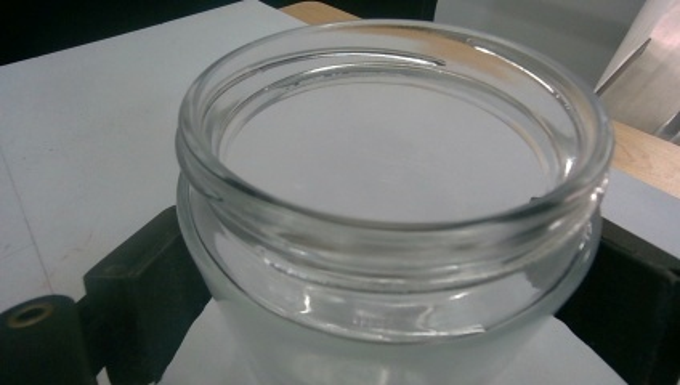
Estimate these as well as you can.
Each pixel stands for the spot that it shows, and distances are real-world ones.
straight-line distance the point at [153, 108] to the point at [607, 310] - 305 millimeters
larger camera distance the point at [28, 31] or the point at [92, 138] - the point at [28, 31]
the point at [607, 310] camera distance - 73 millimeters
